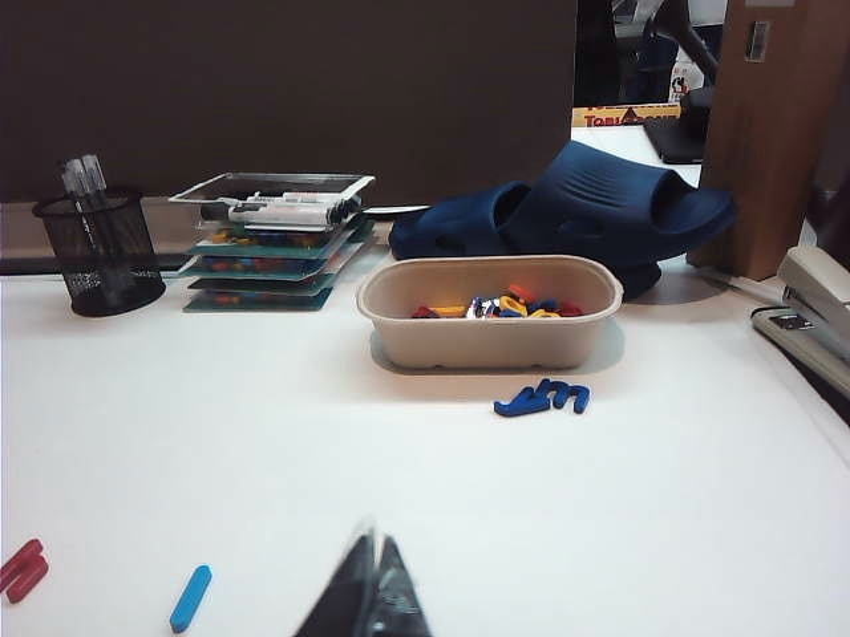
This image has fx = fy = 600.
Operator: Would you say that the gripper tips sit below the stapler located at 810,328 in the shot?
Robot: Yes.
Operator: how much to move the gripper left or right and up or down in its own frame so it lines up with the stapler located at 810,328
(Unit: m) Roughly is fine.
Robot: It's 0.27 m to the right and 0.15 m down.
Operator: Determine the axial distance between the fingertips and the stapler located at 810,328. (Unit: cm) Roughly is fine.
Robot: About 30 cm.
